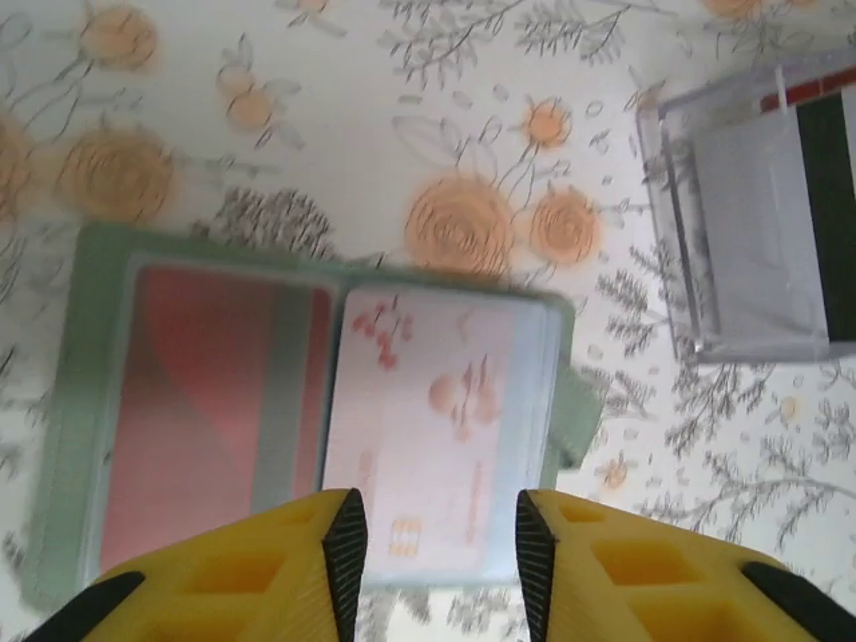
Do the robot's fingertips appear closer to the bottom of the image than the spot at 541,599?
No.
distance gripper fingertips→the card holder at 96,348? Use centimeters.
The card holder at 96,348 is 11.2 centimeters away.
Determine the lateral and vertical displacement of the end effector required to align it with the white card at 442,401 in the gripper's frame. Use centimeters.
It's 0.1 centimeters to the right and 2.8 centimeters down in the gripper's frame.
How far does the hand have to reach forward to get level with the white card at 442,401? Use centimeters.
7.5 centimeters along the approach axis.
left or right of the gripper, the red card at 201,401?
Left, no doubt.
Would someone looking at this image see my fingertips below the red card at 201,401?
Yes.
